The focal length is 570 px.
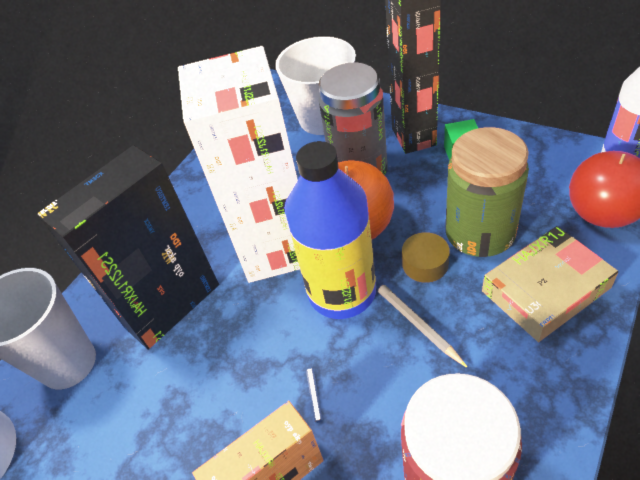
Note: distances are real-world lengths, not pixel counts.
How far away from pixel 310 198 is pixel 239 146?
70mm

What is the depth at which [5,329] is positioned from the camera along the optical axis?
50.2cm

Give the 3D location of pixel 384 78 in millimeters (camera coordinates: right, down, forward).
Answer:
(199, -499, 1775)

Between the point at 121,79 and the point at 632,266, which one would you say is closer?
the point at 632,266

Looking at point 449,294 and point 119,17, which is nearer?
point 449,294

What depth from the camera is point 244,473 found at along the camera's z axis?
1.277ft

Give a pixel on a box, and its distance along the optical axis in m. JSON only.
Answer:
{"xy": [548, 282], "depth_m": 0.496}

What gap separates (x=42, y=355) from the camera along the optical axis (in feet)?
1.549

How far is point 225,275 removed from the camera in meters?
0.583

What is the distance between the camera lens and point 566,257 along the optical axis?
509 mm

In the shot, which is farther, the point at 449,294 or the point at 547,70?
the point at 547,70

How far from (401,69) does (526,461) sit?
37.5 centimetres

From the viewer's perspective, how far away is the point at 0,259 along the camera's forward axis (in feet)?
4.941

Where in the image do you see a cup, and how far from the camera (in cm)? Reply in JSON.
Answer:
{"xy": [50, 339], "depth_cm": 46.8}

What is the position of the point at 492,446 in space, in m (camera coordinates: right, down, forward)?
(0.105, 0.126, 0.350)

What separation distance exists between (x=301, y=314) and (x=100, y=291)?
0.587 feet

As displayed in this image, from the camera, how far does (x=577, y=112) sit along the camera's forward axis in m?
1.560

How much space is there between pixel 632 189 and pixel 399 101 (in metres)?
0.244

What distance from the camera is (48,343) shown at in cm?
46.8
